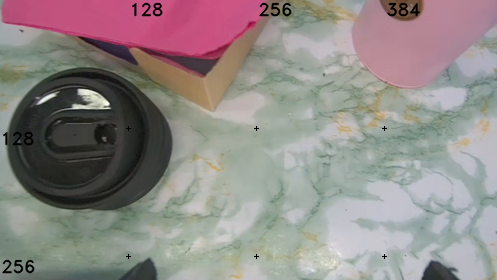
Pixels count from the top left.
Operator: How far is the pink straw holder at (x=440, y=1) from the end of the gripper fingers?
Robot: about 194 millimeters
